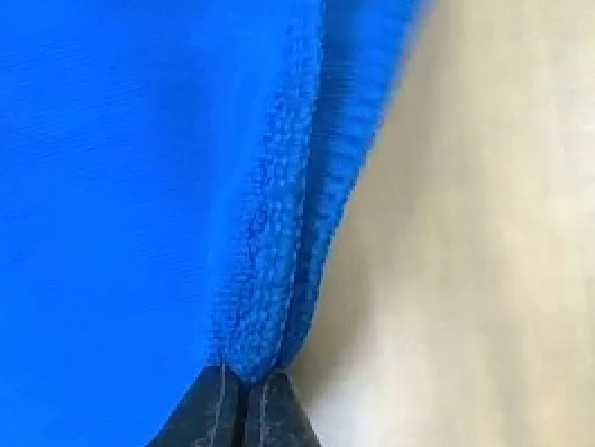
Give me the depth of the spot at pixel (582, 385). In mm, please. Roughly is fine. Digits only.
199

What depth does the camera see the spot at pixel (515, 131) at, in mm? Roughly is fine. Digits only.
186

Depth to the spot at pixel (284, 243), please. In mm, please. Roughly is fine. Digits only.
148

Work out how far the spot at pixel (515, 131) is from the spot at pixel (418, 252). In mm, please. Roughly is fine. Digits only.
33

At what distance from the camera does the spot at pixel (142, 439) appear, in mm? Roughly is fine. Digits only.
207

Kindly provide the distance between the spot at pixel (582, 385) and the spot at pixel (360, 201). In mm, please. Roughly is fine. Digits only.
66

